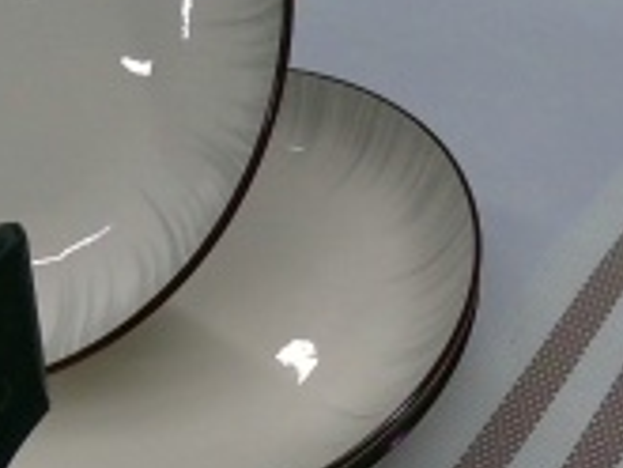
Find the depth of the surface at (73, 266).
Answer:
20.1cm
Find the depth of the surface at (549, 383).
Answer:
22.4cm
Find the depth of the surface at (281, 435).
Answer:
20.9cm
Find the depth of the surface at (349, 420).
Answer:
20.2cm
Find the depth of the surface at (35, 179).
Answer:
21.1cm
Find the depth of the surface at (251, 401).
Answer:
22.1cm
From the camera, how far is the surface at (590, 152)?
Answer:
29.6cm
